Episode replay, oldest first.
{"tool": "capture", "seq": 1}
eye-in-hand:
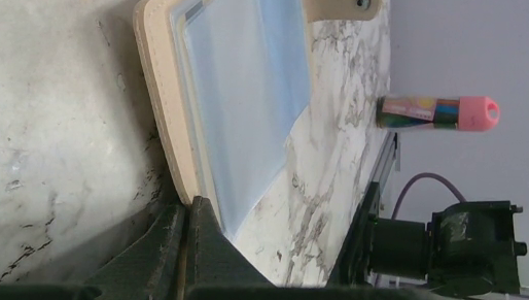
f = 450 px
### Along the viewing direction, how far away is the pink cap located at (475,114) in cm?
55.9 cm

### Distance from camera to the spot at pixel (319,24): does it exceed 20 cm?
Yes

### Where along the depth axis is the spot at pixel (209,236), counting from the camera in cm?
10.5 cm

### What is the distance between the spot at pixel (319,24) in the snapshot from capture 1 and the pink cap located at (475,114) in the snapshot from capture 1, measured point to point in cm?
32.6 cm

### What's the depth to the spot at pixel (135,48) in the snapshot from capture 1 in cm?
12.5 cm

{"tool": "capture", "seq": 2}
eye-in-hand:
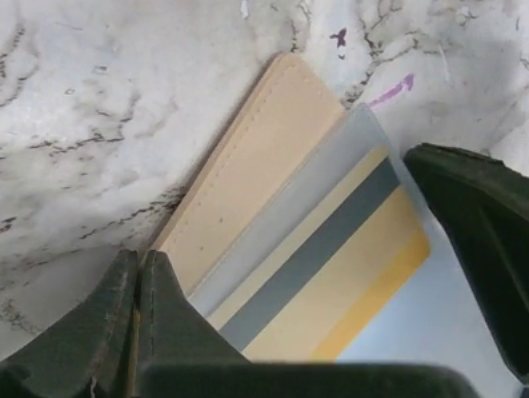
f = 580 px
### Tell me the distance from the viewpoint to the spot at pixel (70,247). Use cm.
13.6 cm

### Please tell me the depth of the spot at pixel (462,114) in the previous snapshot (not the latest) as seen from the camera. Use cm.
56.3 cm

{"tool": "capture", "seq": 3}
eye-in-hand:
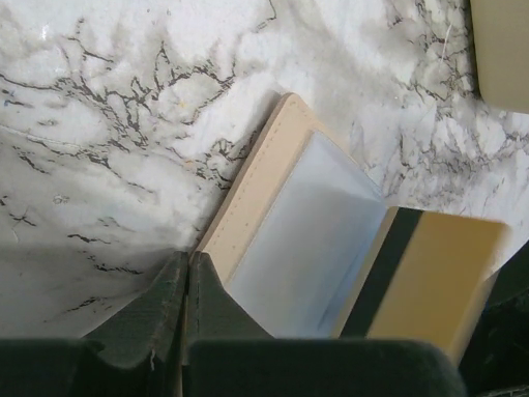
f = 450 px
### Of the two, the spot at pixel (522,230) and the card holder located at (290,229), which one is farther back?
The spot at pixel (522,230)

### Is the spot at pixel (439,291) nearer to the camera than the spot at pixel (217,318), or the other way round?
The spot at pixel (217,318)

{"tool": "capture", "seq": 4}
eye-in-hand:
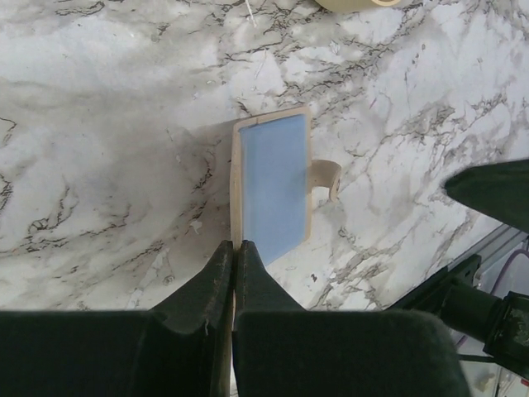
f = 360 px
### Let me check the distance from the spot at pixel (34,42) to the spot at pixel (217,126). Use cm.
9.9 cm

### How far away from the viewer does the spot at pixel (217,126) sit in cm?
21.5 cm

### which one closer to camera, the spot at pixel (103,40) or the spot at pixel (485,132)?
The spot at pixel (103,40)

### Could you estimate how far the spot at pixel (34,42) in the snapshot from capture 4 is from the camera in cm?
14.9 cm

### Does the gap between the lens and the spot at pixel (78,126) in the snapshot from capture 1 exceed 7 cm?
Yes

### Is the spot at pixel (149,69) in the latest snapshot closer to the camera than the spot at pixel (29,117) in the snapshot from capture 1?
No

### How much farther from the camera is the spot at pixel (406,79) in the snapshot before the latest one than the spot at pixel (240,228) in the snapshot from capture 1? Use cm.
4.5 cm

